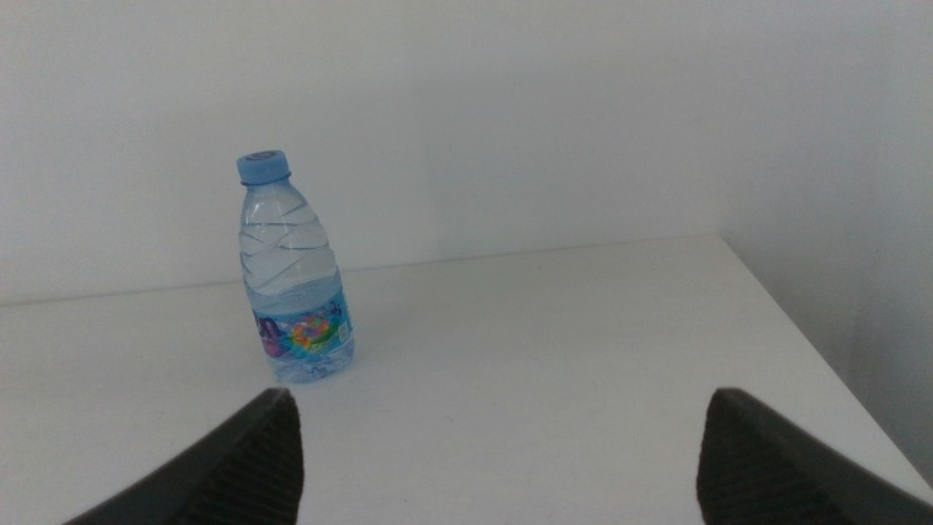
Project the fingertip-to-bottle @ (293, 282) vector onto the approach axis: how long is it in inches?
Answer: 12.4 inches.
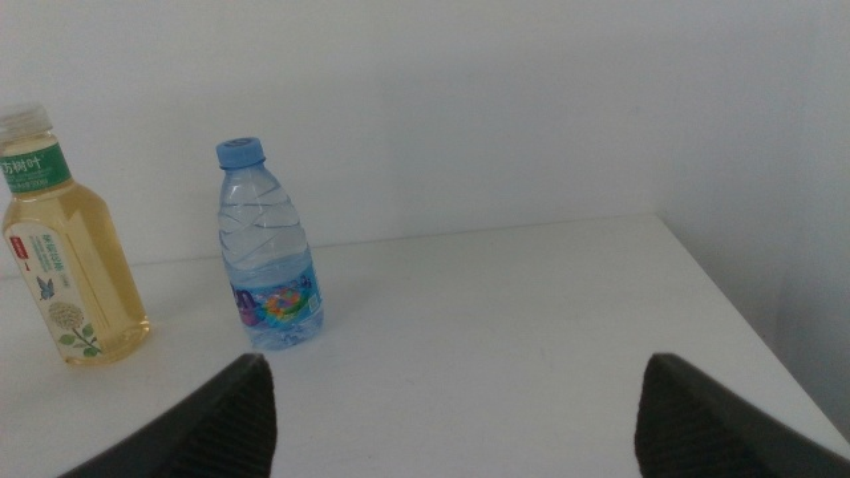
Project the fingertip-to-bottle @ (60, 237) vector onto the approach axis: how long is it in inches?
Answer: 12.4 inches.
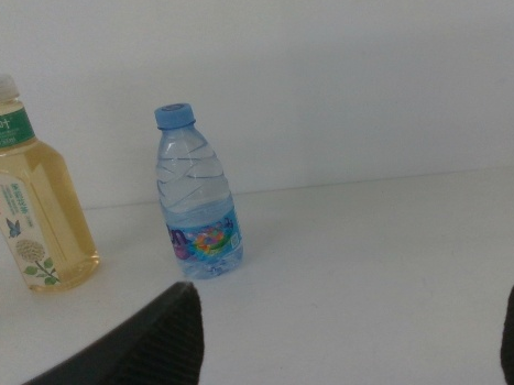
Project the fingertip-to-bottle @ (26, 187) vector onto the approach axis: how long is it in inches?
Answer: 12.5 inches.
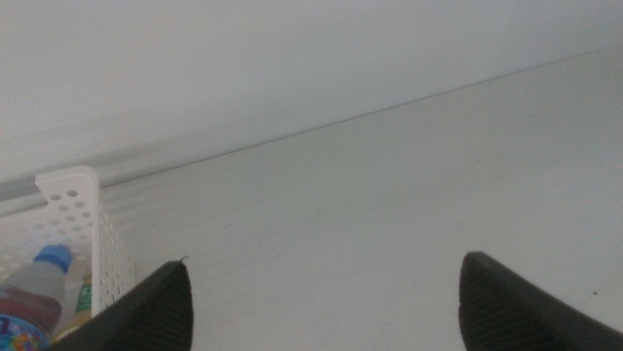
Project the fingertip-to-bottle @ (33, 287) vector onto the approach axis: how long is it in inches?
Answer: 9.4 inches.
